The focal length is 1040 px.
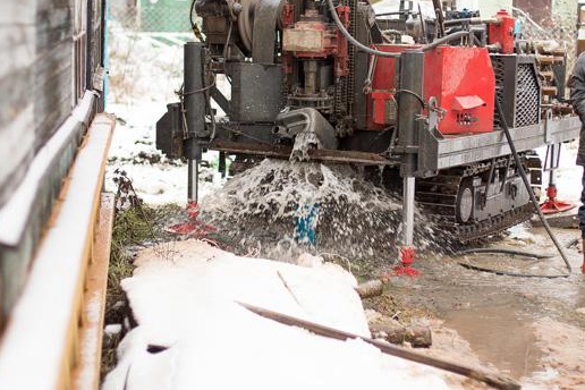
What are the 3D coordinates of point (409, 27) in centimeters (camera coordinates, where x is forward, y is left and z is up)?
(970, -110, 156)

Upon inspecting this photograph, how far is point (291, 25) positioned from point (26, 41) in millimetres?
5931

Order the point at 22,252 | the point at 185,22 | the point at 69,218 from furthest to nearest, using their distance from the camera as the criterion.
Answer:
the point at 185,22
the point at 69,218
the point at 22,252

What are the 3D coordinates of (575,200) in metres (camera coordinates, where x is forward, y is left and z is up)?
(11.07, -3.01, -0.05)

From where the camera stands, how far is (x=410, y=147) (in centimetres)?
746

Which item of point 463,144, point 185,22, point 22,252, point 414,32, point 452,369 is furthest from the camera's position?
point 185,22

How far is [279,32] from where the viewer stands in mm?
8598

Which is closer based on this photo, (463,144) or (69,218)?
(69,218)

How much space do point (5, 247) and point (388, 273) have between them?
577 centimetres

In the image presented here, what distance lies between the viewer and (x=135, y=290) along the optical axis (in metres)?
5.05

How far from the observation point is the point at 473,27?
356 inches

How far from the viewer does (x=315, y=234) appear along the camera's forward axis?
805cm

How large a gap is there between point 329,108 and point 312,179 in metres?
0.63

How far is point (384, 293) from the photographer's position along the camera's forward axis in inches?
274

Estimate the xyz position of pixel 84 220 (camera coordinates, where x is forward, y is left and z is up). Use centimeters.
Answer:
(294, 59, -7)

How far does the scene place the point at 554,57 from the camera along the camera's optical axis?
10.3 meters

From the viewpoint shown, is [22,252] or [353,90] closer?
[22,252]

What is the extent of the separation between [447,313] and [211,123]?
280 centimetres

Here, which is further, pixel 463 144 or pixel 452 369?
pixel 463 144

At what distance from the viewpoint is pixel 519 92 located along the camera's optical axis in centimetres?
906

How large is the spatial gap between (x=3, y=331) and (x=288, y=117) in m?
6.15

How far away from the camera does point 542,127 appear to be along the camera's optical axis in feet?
31.5

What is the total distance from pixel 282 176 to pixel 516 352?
2964 millimetres
